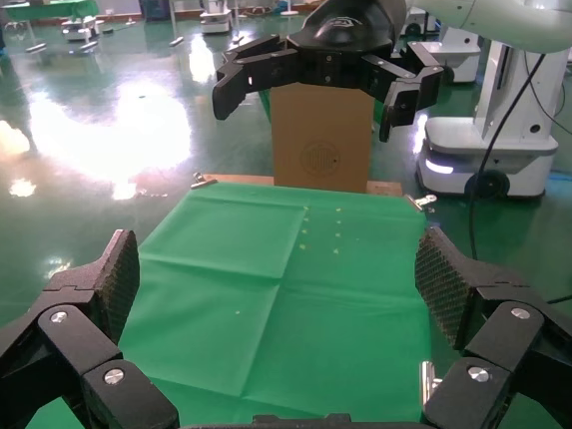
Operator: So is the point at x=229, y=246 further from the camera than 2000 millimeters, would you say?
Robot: No.
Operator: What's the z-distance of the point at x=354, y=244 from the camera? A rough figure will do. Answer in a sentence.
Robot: Looking through the camera, the point at x=354, y=244 is about 97 centimeters away.
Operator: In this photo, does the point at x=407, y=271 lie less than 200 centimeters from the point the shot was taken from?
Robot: Yes.
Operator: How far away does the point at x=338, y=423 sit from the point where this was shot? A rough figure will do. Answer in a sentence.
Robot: In camera coordinates, the point at x=338, y=423 has a depth of 7 centimeters.
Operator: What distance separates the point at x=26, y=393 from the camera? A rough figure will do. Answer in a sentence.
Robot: The point at x=26, y=393 has a depth from the camera of 10 centimeters.
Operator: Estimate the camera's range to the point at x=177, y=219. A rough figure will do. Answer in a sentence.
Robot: In this image, the depth of the point at x=177, y=219 is roughly 101 centimeters.
